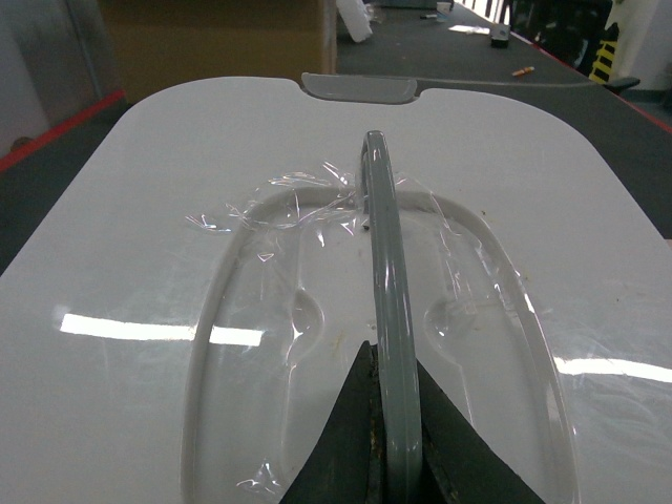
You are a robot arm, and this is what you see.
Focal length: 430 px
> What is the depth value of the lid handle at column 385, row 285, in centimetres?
8.5 centimetres
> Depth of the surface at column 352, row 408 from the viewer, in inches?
2.9 inches
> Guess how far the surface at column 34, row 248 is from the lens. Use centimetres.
14.7 centimetres
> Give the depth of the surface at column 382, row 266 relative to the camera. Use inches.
3.4 inches
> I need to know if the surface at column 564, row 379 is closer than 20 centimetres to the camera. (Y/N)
Y
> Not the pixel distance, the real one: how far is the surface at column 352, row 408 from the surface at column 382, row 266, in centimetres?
2.9 centimetres
